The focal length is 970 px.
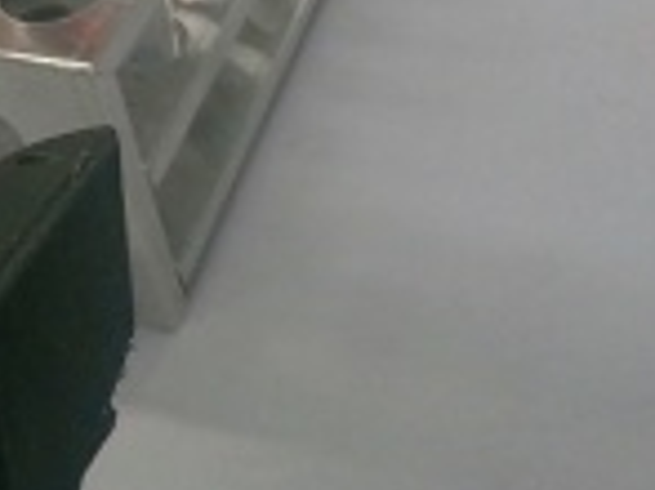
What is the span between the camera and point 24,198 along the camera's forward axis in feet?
0.288

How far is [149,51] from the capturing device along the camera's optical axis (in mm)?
193

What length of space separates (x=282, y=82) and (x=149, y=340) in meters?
0.085

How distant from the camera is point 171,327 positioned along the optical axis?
0.208 meters

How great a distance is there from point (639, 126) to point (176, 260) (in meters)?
0.119

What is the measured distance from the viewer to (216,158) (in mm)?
223

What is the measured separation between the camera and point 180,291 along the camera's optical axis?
0.669 feet

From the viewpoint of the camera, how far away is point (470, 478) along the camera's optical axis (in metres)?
0.182

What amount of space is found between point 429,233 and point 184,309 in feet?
0.188

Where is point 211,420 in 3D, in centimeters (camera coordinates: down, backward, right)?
(3.5, -19.4, -2.3)

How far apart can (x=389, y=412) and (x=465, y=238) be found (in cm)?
4.7

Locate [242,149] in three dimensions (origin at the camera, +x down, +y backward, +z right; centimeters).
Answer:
(-2.3, -23.0, -2.0)

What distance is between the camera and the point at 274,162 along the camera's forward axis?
23.9 centimetres

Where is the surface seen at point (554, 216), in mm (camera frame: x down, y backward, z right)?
(-7, -221, 53)

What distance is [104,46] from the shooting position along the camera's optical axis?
0.157 meters

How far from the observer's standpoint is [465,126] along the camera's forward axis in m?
0.242

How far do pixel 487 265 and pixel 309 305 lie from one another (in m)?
0.040
